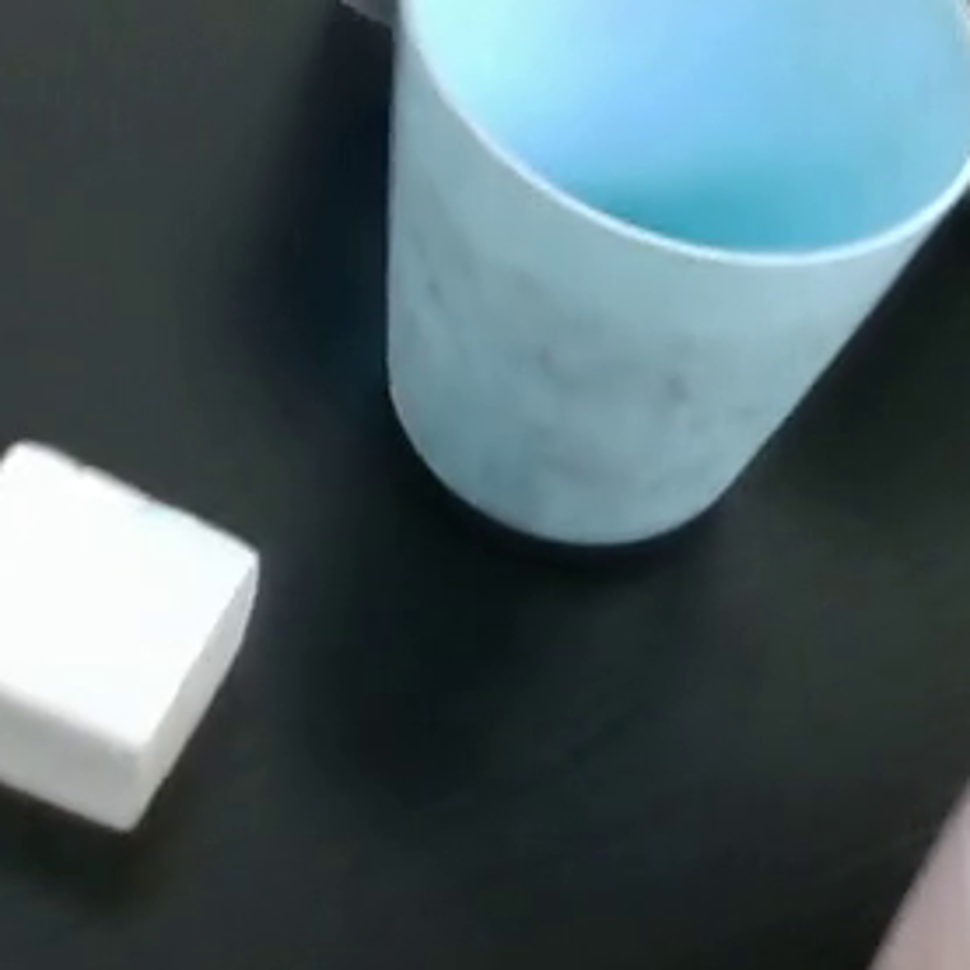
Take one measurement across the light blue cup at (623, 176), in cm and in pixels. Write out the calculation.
Physical size ≈ 7.4 cm
Endpoints: (391, 166), (961, 192)
Size in the image = sqrt((961 - 391)^2 + (192 - 166)^2) = 571 px
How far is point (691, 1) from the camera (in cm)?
30.6
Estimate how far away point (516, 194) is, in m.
0.254
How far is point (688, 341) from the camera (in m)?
0.273
